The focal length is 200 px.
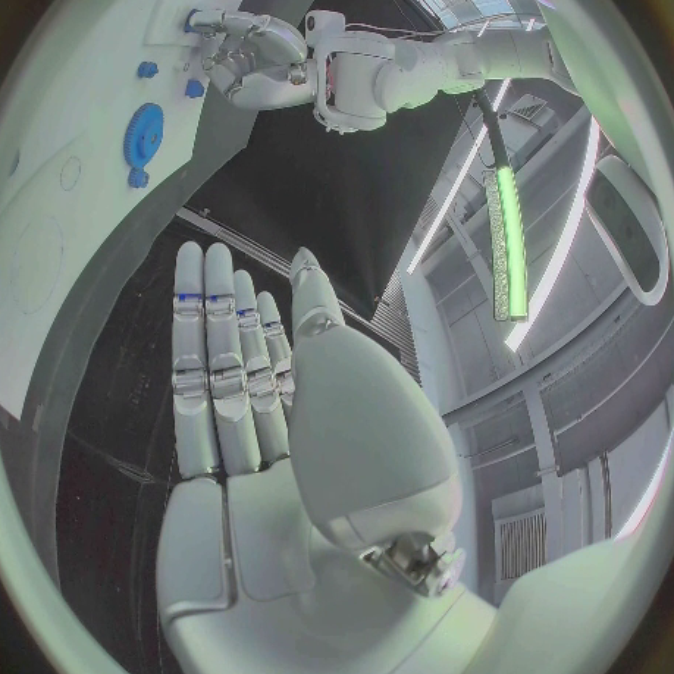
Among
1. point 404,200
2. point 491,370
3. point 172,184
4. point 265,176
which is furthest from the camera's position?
point 491,370

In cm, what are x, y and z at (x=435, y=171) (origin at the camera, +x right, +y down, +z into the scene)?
(69.9, -93.0, 111.6)

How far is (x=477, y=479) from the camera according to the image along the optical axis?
1.720m

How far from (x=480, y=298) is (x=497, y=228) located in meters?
2.547

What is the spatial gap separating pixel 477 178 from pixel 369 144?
281.7 centimetres

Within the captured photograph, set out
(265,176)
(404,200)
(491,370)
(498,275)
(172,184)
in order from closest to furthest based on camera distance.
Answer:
(172,184)
(498,275)
(265,176)
(404,200)
(491,370)

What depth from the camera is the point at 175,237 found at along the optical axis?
663mm

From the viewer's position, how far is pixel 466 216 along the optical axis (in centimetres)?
263.1

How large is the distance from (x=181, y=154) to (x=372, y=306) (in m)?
1.338

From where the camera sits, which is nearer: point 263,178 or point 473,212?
point 263,178

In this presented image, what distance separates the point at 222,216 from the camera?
85.3 centimetres

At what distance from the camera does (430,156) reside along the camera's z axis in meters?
1.053

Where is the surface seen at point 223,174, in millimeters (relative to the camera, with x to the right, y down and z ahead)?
(-559, -652, 765)

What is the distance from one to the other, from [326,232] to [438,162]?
36.20 inches

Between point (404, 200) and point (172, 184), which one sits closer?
point (172, 184)

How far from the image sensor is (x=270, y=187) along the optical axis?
882mm

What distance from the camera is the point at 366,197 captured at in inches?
42.56

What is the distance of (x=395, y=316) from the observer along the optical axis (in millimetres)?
1680

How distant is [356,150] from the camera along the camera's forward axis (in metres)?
0.921

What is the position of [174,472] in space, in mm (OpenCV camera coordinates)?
(-588, 398, 512)

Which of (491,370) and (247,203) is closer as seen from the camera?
(247,203)

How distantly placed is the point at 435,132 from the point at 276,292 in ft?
4.368

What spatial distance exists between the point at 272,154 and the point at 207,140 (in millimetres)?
667
